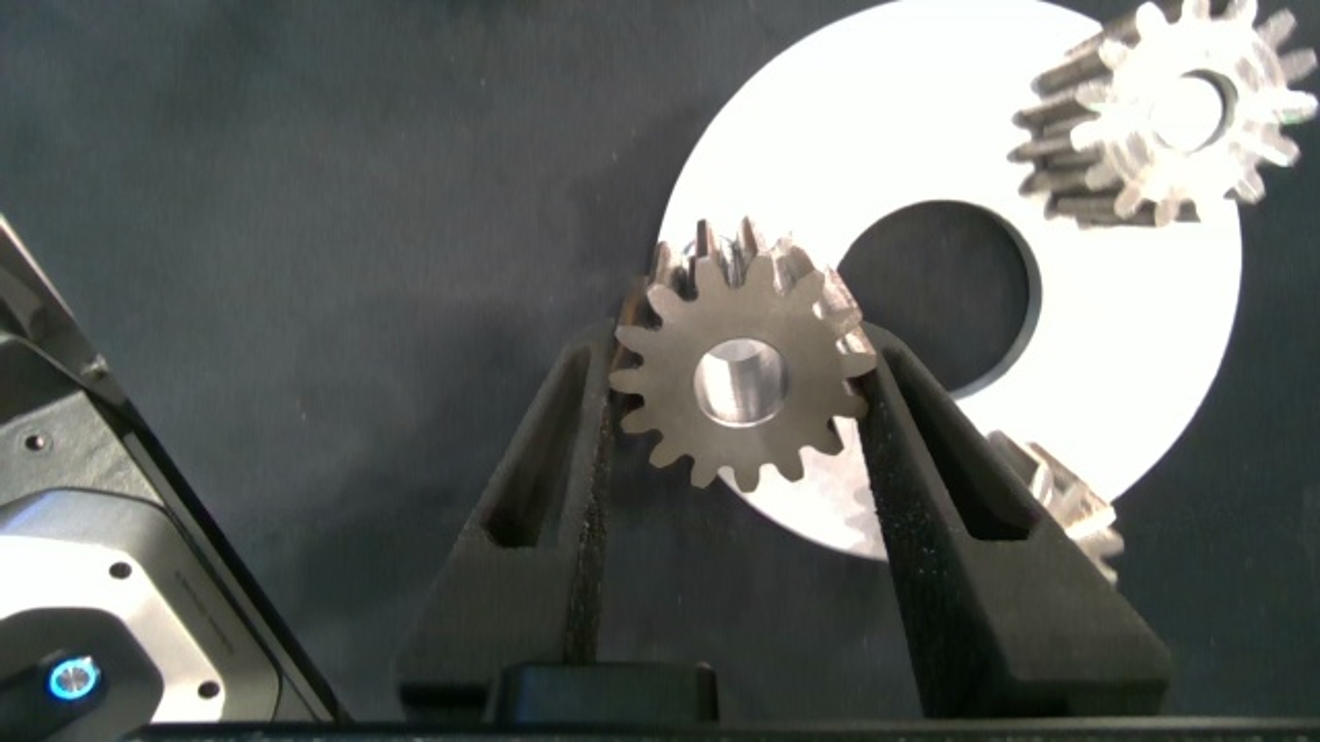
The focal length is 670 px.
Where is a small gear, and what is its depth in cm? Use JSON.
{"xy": [739, 322], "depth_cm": 10.1}
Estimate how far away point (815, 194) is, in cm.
15.8
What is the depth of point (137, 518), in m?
0.272
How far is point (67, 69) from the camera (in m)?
0.176
